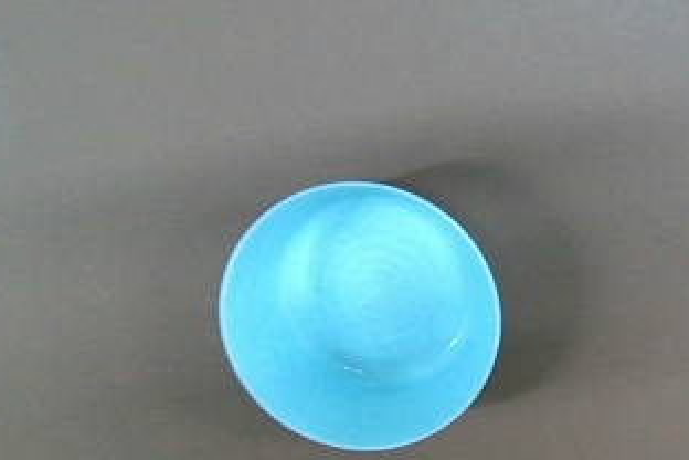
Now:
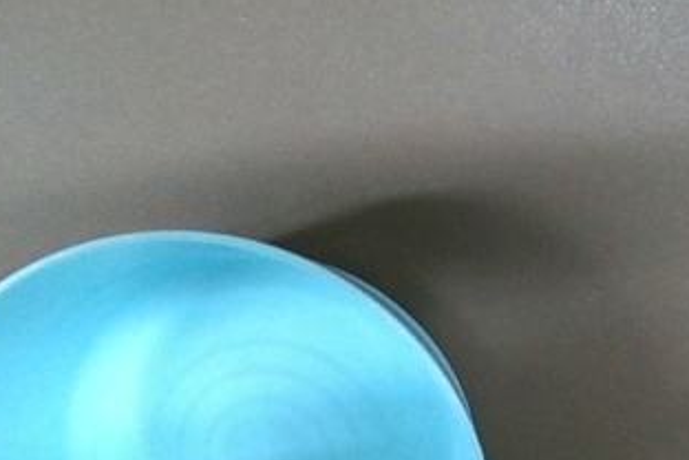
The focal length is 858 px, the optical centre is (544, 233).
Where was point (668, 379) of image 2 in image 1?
[580, 175]
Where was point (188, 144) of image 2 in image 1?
[354, 70]
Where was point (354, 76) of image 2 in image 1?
[431, 36]
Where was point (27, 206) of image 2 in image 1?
[277, 101]
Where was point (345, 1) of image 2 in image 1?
[426, 1]
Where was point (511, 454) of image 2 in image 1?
[507, 214]
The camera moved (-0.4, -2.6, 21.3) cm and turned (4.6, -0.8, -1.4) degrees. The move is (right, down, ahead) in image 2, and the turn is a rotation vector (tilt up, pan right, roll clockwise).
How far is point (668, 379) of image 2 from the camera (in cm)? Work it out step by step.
In image 1: (580, 175)
Lens distortion: small
Without the rotation = (580, 175) rotated by (-4.6, 0.8, 1.4) degrees = (592, 245)
Disparity in y = 245 - 379 = -134 px
Pixels from centre = 245 - 233 = 12 px
Depth = (focal length * move down - pixels from centre * move ahead) / disparity = (858 * (-2.6) - 12 * 21.3) / (-134) = (-2230.8 - 255.6) / (-134) = -2486.4 / (-134) = 18.6 cm
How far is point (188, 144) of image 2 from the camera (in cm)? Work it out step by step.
In image 1: (354, 70)
Lens distortion: small
Without the rotation = (354, 70) rotated by (-4.6, 0.8, 1.4) degrees = (372, 136)
Disparity in x = 372 - 188 = 184 px
Pixels from centre = 372 - 544 = -172 px
Depth = (focal length * move right - pixels from centre * move ahead) / disparity = (858 * (-0.4) - (-172) * 21.3) / 184 = (-343.2 - (-3663.6)) / 184 = 3320.4 / 184 = 18.0 cm
